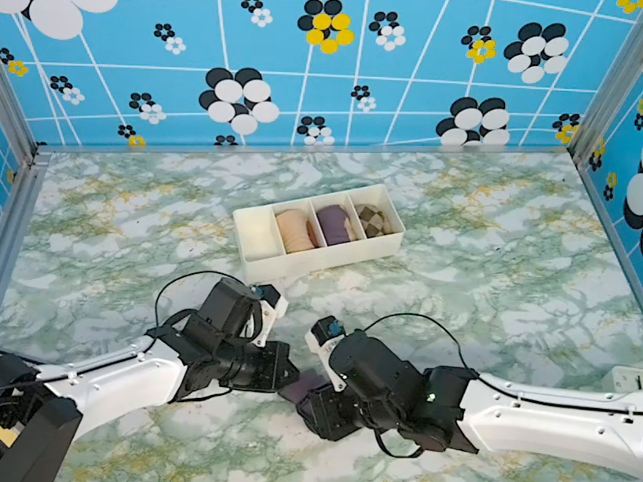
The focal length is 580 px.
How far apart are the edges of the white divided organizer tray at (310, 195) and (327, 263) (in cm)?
13.4
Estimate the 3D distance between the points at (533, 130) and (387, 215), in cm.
42.1
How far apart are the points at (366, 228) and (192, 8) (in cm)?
49.5
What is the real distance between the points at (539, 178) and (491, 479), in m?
0.609
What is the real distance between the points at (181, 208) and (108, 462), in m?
0.474
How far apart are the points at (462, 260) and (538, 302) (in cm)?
14.3
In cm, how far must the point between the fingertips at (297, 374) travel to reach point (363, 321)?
17.0
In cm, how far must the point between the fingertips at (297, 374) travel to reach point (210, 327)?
22.0
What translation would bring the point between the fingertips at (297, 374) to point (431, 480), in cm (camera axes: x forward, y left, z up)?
-4.3, -18.7, -13.8
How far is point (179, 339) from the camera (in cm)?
67.3
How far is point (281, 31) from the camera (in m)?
1.057
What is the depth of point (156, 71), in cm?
111.5
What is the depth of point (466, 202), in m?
1.129
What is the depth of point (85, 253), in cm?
106.2
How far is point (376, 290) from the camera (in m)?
1.016
